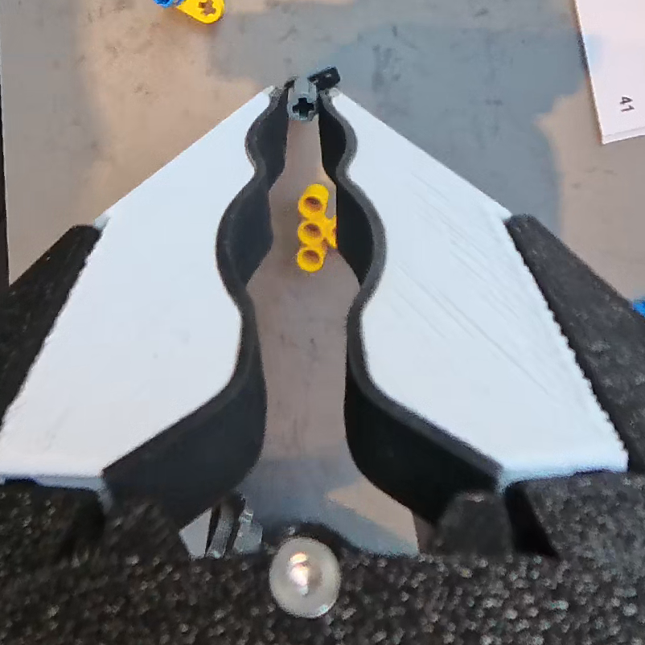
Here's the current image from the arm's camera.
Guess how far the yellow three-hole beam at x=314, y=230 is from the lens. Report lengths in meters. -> About 0.183 m from the camera.
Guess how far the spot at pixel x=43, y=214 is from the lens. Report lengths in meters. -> About 0.196 m from the camera.
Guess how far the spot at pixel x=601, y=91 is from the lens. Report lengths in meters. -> About 0.153 m from the camera.
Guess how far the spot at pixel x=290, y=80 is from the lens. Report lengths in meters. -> About 0.161 m from the camera.
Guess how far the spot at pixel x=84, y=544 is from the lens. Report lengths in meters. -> About 0.066 m from the camera.
